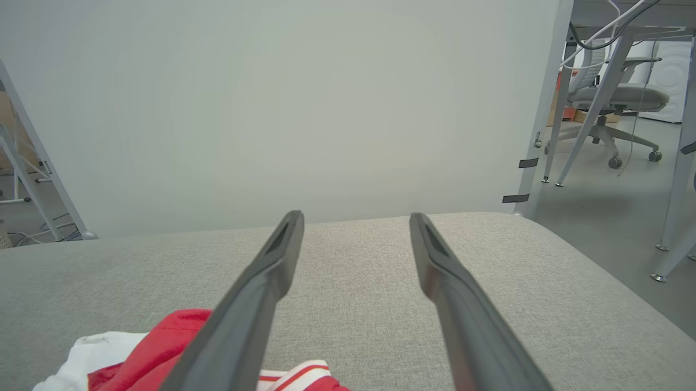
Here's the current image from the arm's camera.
Work out how far the spot at pixel 235,335 is from the camera's viewpoint.
(A) 6.1 centimetres
(B) 10.2 centimetres
(C) 3.6 centimetres

A

What's the camera's distance to the spot at pixel 632,246?
(A) 46.3 centimetres
(B) 380.2 centimetres
(C) 188.4 centimetres
(D) 93.4 centimetres

D

Measured from the camera, is the spot at pixel 412,344 farther than the spot at pixel 121,120?
(A) Yes
(B) No

B

I need to know which of the spot at pixel 604,201 and the spot at pixel 435,67 is farther from the camera.
(A) the spot at pixel 435,67
(B) the spot at pixel 604,201

B

